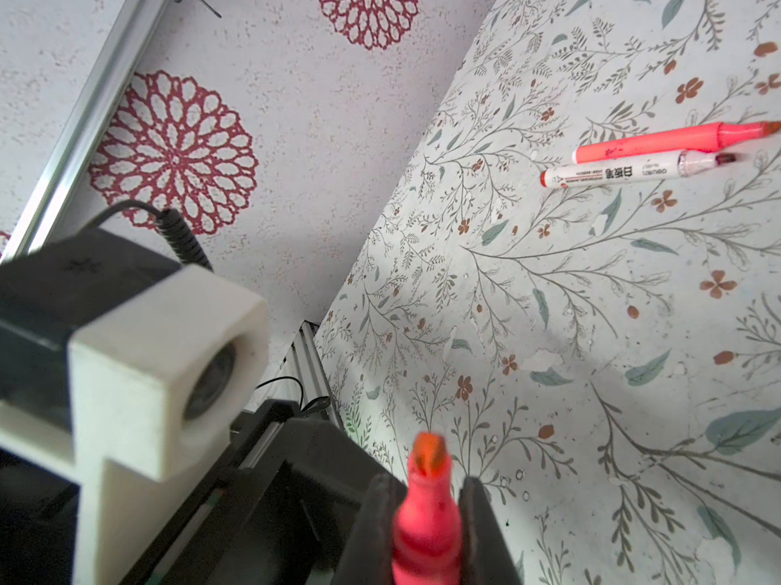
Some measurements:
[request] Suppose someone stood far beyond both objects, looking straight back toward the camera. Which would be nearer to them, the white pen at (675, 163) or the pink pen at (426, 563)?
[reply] The white pen.
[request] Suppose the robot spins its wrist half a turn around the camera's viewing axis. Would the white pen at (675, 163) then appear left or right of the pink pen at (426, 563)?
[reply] Left.
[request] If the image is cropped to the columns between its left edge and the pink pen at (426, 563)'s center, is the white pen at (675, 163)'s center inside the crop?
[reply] No.
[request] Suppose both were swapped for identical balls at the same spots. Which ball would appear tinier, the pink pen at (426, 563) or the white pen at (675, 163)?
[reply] The white pen.
